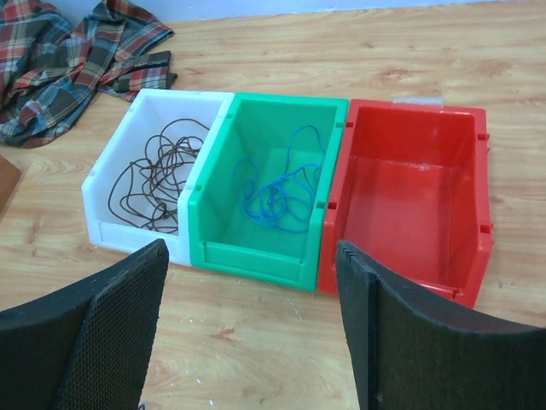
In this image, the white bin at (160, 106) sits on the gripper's left.
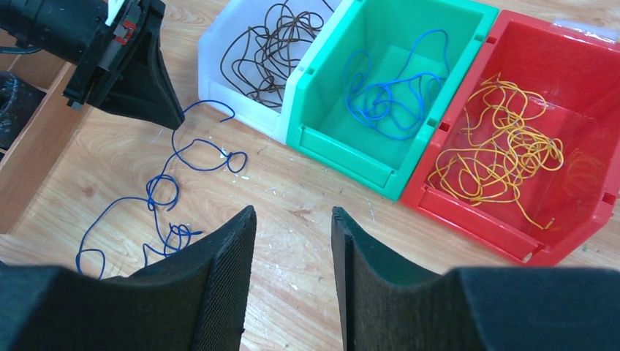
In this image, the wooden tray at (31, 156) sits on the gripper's left.
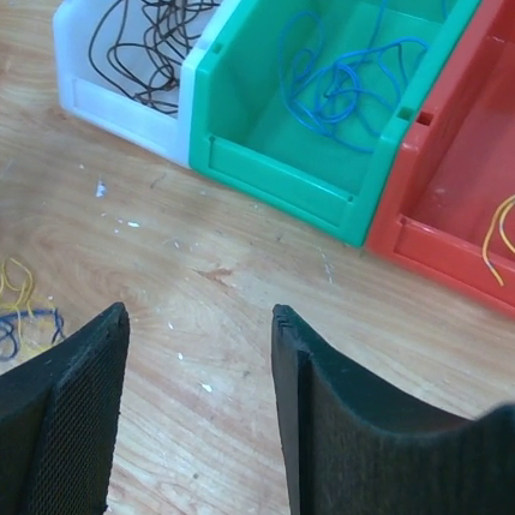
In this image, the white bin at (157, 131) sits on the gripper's left.
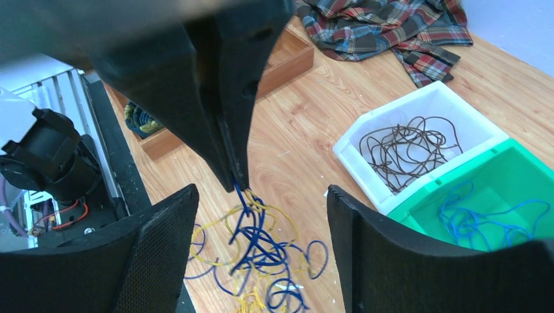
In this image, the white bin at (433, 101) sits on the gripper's right.
